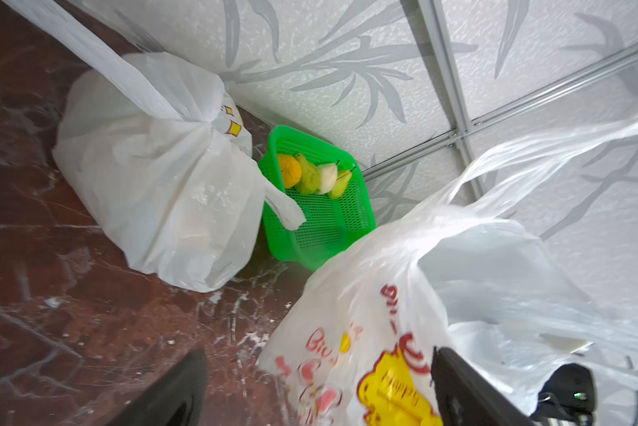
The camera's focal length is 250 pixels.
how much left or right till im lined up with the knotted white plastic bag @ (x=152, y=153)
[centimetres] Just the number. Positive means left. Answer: 17
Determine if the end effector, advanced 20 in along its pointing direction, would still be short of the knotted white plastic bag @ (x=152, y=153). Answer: Nope.
